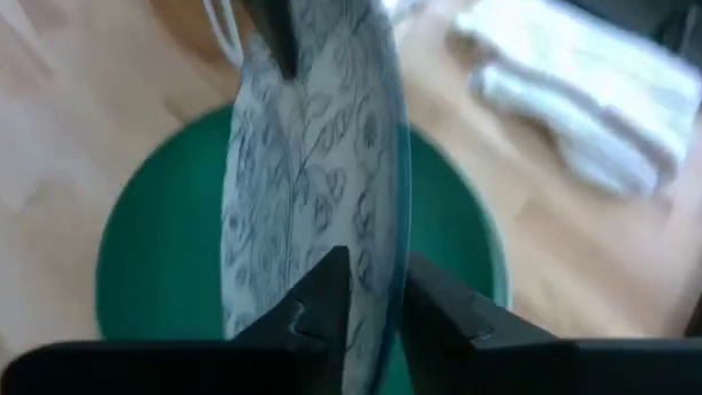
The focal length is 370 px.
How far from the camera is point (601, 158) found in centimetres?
32.4

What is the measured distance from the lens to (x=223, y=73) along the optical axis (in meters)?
0.338

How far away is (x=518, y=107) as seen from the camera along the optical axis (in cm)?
35.2

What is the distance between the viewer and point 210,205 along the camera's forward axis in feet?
0.907

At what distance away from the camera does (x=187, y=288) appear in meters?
0.247

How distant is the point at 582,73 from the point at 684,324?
227 millimetres

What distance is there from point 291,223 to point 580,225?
0.277 meters

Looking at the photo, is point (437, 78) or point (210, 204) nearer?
point (210, 204)

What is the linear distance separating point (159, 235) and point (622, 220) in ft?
1.224

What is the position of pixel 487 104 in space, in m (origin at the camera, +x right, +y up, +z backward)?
(0.130, 0.089, -0.359)

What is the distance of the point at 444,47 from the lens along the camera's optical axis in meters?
0.382

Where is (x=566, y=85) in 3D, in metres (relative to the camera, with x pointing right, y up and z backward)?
(0.198, 0.102, -0.344)

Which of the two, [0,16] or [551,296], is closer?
[551,296]

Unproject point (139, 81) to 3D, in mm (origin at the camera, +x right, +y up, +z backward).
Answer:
(-185, 102, -324)

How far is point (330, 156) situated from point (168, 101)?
0.814 feet

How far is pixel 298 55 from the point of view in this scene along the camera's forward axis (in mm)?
160

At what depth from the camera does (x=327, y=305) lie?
0.070m

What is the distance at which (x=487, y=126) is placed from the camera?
349mm

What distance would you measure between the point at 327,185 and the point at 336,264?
0.046 metres

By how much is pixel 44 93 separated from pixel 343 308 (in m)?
0.361

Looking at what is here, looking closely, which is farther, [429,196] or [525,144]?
[525,144]
